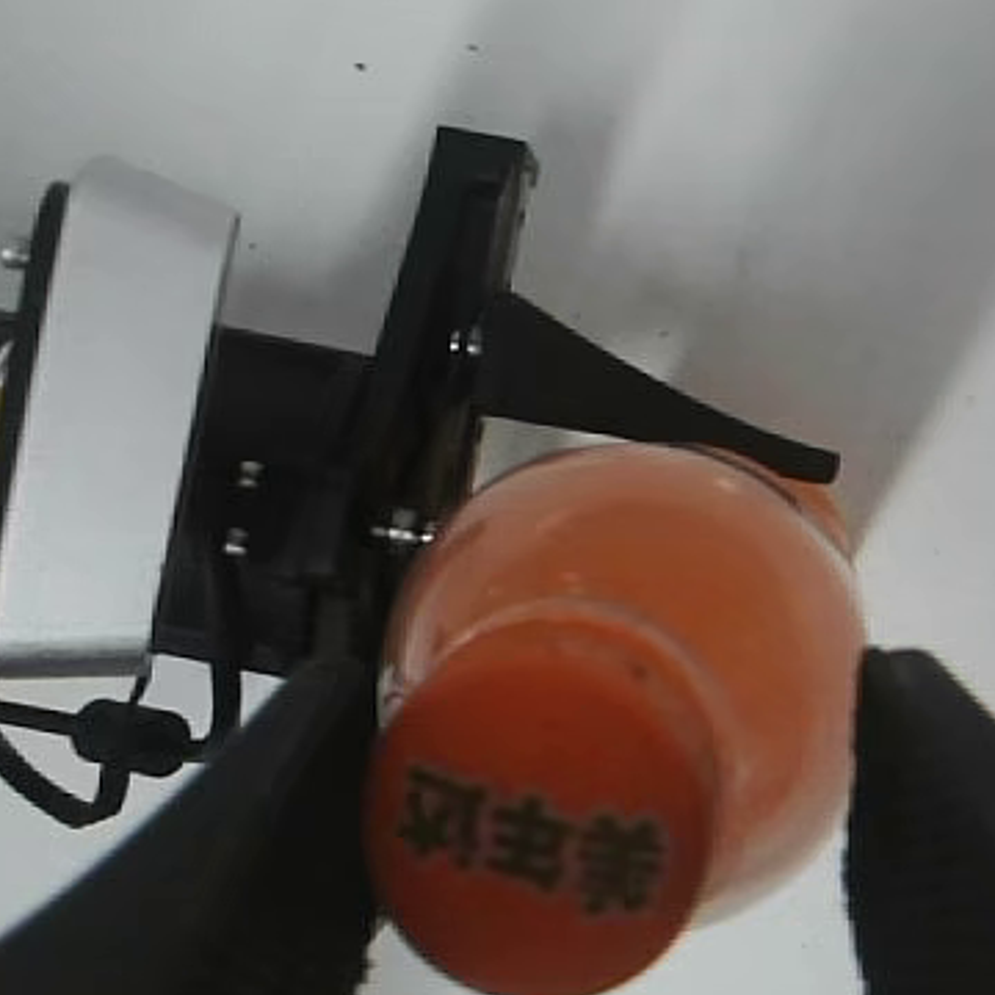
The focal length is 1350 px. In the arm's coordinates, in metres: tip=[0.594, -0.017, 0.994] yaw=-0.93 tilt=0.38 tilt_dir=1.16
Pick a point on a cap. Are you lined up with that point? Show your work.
Cap: pixel (548, 816)
Where the gripper would land: (618, 761)
Error right in the image ≈ -0.002 m
Error up in the image ≈ 0.002 m
Image right, in the arm's axes = (cos(yaw), sin(yaw)) = (cos(-0.93), sin(-0.93)) = (0.598, -0.802)
Image up, in the arm's axes = (-sin(yaw), cos(yaw)) = (0.802, 0.598)
Move = error right * image right + error up * image up = -0.002 * (0.598, -0.802) + 0.002 * (0.802, 0.598) = (0.000, 0.003) m
Target = tip + move = (0.594, -0.017) + (0.000, 0.003) = (0.594, -0.014) m
Length of the move = sqrt(0.000^2 + 0.003^2) = 0.003 m
Lined up (within 0.02 m)? 0.003 < 0.02, so yes
